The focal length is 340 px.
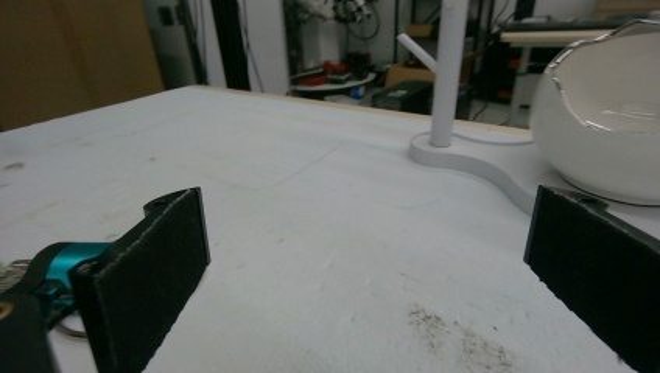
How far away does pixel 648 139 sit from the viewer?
0.191 meters

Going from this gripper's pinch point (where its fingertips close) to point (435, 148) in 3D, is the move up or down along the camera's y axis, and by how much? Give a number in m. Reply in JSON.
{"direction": "up", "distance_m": 0.042}

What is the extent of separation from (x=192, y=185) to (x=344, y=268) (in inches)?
7.03

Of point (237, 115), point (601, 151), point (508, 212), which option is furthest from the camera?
point (237, 115)

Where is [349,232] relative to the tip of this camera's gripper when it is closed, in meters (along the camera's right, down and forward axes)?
(0.005, 0.026, 0.122)

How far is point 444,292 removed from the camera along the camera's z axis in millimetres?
182

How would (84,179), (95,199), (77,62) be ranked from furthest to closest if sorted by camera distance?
(77,62) → (84,179) → (95,199)

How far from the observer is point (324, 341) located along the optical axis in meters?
0.161

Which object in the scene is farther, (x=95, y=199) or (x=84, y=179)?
(x=84, y=179)

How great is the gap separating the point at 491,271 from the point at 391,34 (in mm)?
2938

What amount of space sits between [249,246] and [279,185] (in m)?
0.085

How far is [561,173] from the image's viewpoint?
0.261 metres

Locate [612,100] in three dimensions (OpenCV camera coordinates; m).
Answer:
(0.221, -0.067, 0.262)

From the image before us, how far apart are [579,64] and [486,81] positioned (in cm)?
201.2

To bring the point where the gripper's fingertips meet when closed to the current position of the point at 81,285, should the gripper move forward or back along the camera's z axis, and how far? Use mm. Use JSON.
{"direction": "back", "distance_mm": 61}

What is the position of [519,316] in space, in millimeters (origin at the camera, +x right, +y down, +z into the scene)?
(94, 64, 166)

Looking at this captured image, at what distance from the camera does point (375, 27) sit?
2.834m

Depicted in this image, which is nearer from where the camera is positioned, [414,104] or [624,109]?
[624,109]

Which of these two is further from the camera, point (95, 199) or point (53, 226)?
point (95, 199)

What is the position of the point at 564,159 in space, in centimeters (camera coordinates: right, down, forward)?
(16.0, -1.8, 22.9)

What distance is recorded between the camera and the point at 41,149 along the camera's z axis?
419 millimetres

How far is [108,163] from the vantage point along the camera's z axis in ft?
1.200

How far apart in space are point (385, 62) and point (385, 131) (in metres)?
2.730

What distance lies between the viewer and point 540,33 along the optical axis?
119.8 cm

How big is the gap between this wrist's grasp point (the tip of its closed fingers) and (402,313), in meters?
0.088

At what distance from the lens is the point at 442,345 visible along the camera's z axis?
0.507ft

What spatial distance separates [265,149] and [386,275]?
22.9 cm
